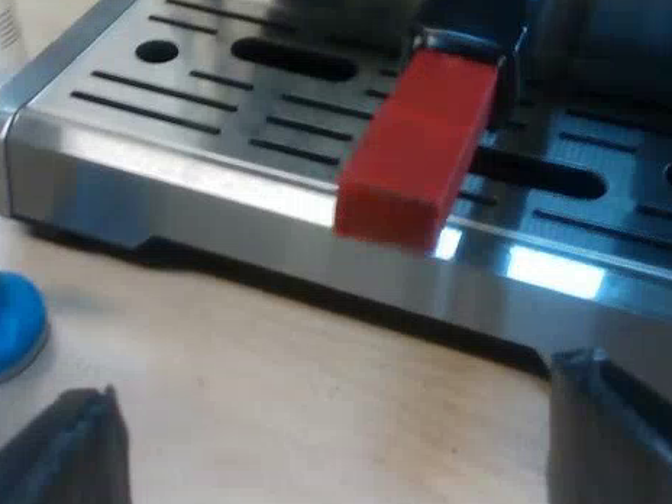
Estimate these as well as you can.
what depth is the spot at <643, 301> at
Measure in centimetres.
28.9

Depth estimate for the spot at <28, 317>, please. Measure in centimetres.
32.9

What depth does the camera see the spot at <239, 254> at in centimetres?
33.4

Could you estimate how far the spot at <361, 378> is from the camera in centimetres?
33.1

